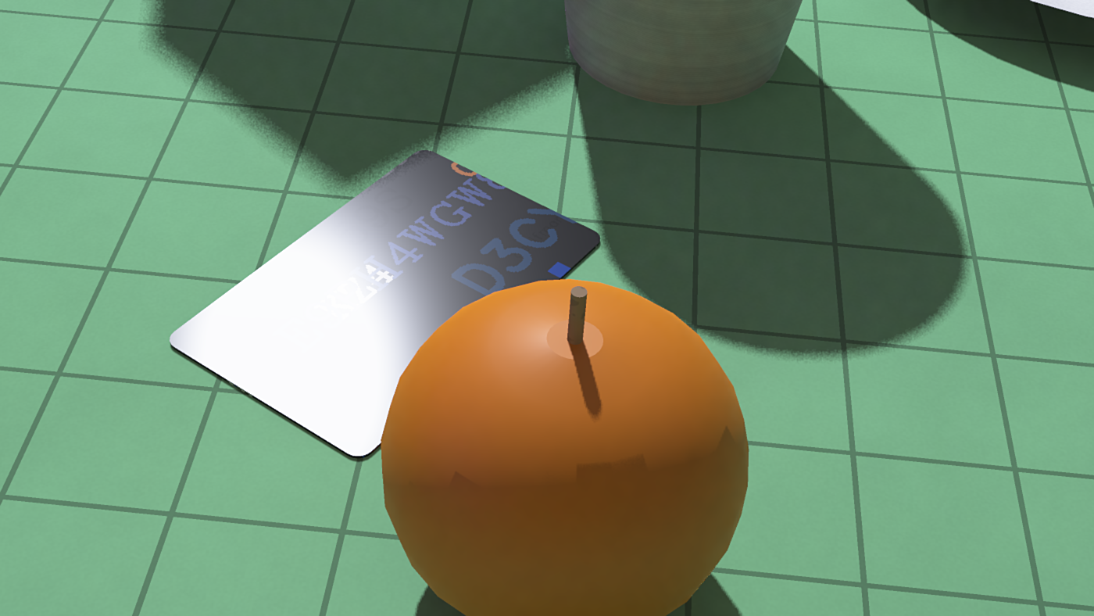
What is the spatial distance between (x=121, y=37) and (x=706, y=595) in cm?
22.4

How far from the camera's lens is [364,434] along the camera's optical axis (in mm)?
288

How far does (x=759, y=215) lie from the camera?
345 mm

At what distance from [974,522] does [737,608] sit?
2.07 inches

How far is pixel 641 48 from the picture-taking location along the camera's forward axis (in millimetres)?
364

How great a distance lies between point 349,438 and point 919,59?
202 mm

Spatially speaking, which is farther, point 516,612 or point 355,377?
point 355,377

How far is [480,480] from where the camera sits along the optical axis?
0.724 ft

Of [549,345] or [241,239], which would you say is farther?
[241,239]

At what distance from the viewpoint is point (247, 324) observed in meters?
0.309

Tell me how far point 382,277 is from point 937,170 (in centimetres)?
14.2

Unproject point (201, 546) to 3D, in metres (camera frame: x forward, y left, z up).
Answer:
(0.267, 0.063, -0.044)

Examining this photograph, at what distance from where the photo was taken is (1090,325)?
32.3 centimetres

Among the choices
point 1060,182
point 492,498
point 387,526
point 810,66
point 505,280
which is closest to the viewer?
point 492,498

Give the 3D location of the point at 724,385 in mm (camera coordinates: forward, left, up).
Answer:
(238, -29, -13)

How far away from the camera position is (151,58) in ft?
1.247

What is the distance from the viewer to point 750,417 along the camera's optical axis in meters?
0.297
